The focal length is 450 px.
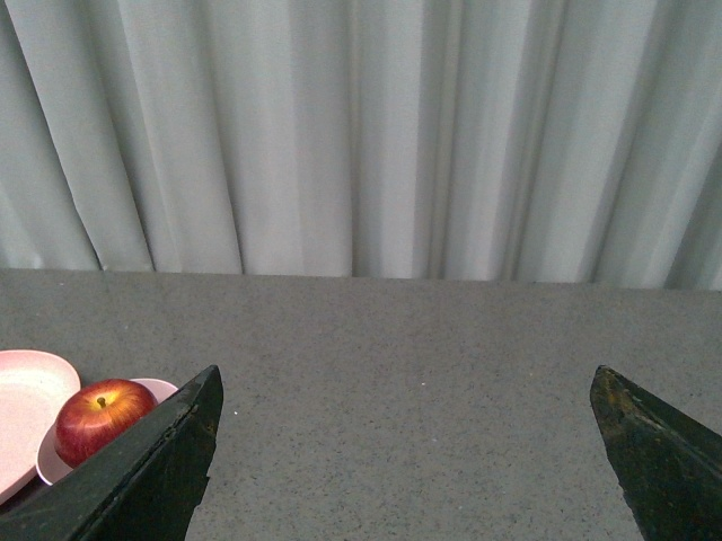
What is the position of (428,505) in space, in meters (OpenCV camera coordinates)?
(0.056, 0.195, 0.378)

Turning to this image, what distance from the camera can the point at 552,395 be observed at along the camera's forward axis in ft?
1.588

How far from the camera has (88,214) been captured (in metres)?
0.650

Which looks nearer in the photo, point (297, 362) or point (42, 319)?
point (297, 362)

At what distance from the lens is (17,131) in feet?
1.939

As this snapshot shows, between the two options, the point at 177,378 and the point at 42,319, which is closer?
the point at 177,378

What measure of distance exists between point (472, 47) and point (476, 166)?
15.3 cm

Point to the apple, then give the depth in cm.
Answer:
(102, 414), 35.2 cm

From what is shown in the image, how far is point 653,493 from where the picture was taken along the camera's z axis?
3.19 inches

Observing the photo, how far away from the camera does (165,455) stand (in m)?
0.075

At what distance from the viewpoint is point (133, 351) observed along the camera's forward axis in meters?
0.554

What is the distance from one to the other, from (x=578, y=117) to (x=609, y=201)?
0.134 meters

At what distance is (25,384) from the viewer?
0.499 metres

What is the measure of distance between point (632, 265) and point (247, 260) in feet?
1.976

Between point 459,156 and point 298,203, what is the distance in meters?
0.242

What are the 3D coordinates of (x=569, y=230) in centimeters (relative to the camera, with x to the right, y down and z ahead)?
(31.1, -6.8, 67.0)

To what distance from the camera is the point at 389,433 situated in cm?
44.2

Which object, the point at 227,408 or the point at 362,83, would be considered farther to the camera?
the point at 362,83
